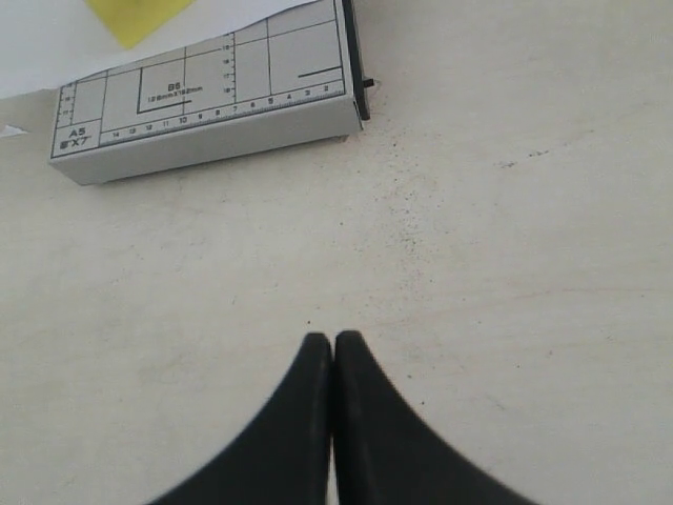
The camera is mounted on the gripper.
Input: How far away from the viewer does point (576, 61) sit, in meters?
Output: Around 0.283 meters.
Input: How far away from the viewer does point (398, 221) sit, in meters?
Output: Around 0.272 meters.
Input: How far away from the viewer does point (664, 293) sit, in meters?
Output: Around 0.229 meters.
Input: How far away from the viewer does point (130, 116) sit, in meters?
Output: Around 0.293 meters.
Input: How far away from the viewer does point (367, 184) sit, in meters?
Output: Around 0.285 meters.
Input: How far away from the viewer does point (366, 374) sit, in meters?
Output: Around 0.095 meters.
